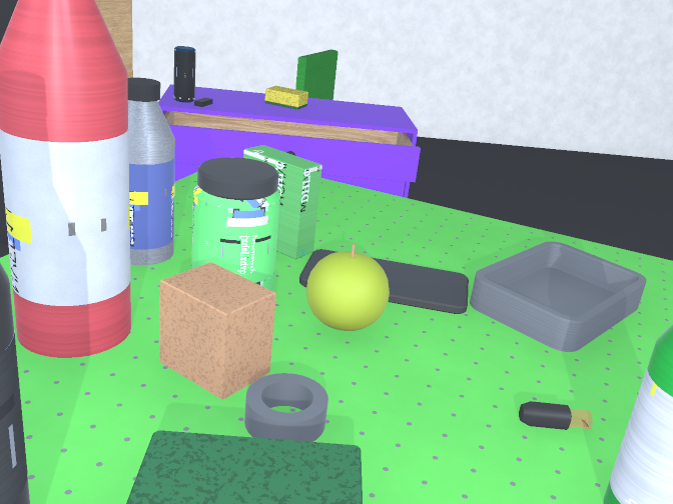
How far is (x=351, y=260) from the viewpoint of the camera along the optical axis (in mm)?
532

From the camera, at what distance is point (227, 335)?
43.8 centimetres

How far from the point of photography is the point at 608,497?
1.294 feet

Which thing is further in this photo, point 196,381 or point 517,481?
point 196,381

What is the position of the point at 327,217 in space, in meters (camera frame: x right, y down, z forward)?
(-0.009, -0.038, 0.771)

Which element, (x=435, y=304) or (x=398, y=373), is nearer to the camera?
(x=398, y=373)

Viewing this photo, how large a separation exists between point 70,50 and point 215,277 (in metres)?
0.163

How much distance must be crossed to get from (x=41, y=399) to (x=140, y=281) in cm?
16.7

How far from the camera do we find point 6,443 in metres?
0.298

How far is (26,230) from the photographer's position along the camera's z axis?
1.468ft

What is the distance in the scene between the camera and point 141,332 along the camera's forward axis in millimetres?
521

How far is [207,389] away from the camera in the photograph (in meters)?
0.463

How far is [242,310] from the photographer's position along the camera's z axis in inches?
17.38

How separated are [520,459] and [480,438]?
2.8cm

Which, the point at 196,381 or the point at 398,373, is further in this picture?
the point at 398,373

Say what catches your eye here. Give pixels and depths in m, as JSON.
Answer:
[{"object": "jar", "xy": [236, 217], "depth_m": 0.529}, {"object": "box", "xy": [216, 328], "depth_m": 0.440}]

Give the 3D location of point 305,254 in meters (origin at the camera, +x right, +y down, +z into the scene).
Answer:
(-0.029, 0.002, 0.673)

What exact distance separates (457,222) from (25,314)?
47.8cm
